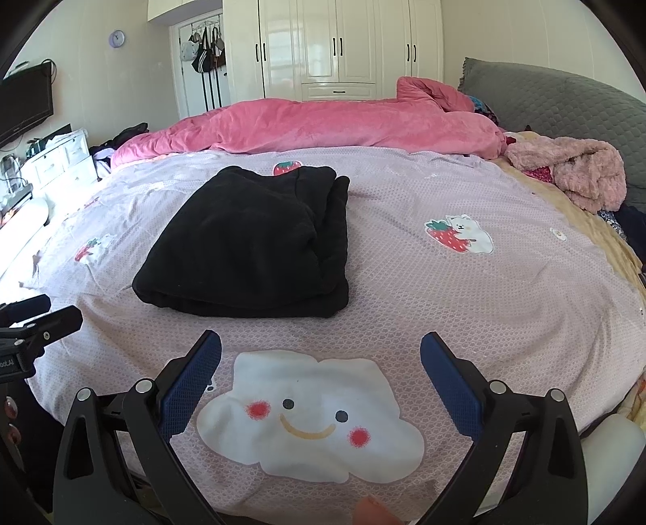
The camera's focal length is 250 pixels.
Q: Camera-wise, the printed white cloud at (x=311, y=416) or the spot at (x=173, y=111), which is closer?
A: the printed white cloud at (x=311, y=416)
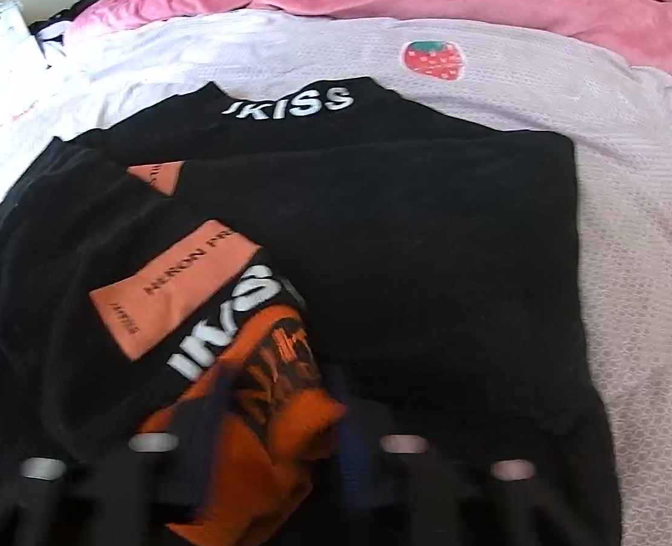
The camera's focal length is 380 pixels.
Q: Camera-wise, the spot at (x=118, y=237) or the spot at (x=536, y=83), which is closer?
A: the spot at (x=118, y=237)
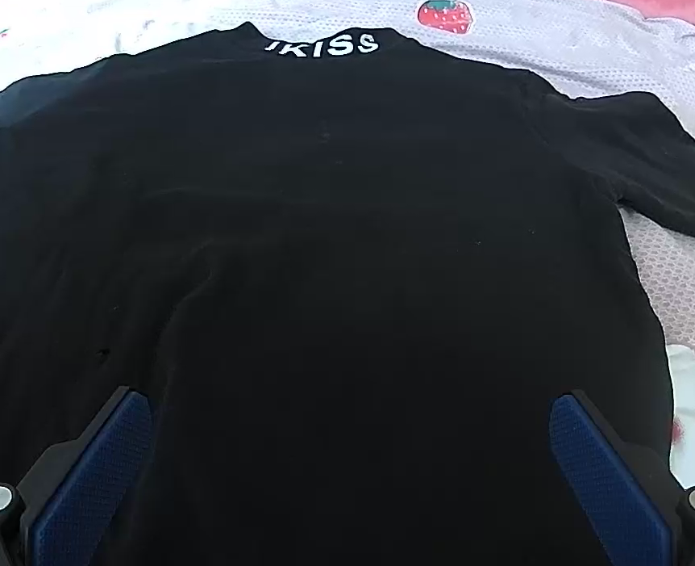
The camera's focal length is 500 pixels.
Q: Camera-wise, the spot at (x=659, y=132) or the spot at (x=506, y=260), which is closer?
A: the spot at (x=506, y=260)
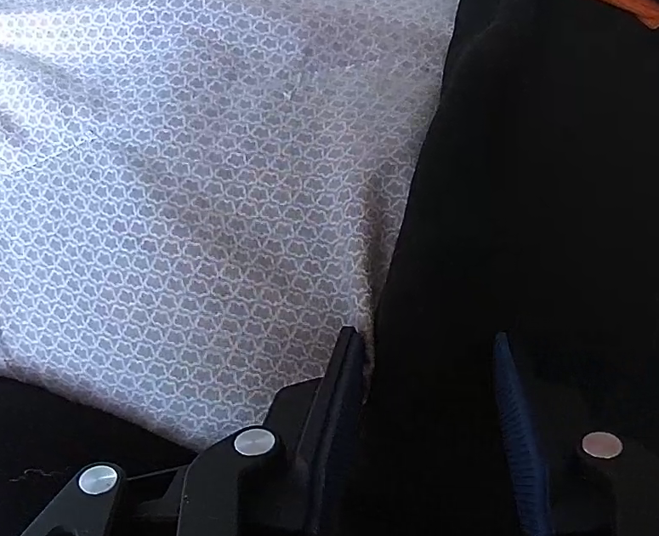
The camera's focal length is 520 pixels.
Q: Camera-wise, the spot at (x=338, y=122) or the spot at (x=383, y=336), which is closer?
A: the spot at (x=383, y=336)
